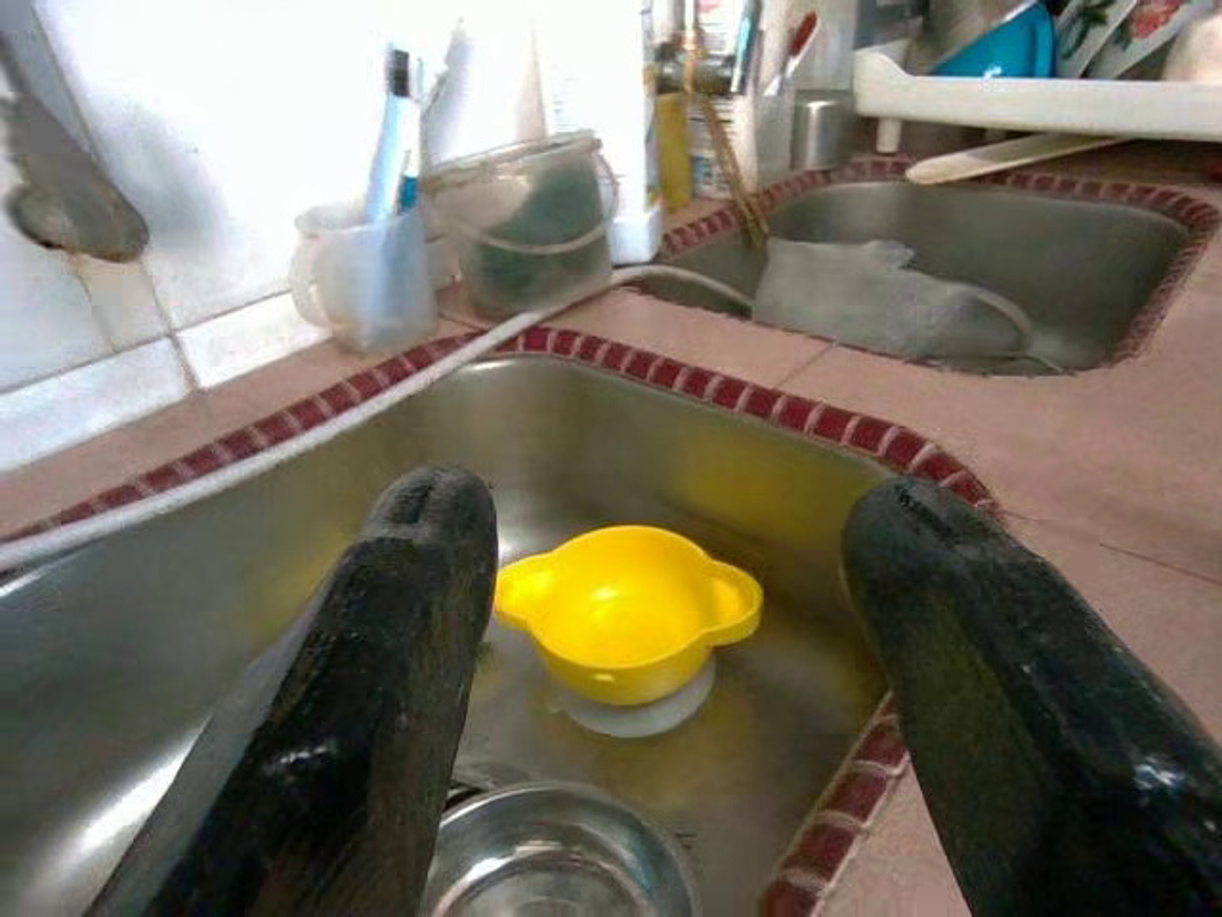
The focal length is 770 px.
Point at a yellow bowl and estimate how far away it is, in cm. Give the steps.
Pixel: (627, 606)
Edges: (546, 663), (699, 547)
Size in the image = √((699 − 546)² + (663 − 547)²) = 192 px
Physical size ≈ 10.5 cm
Depth = focal length × physical size / size in the image = 770 × 10.5 / 192 = 42.1 cm
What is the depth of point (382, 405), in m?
0.411
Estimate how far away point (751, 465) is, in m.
0.397
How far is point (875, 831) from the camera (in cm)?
19.3
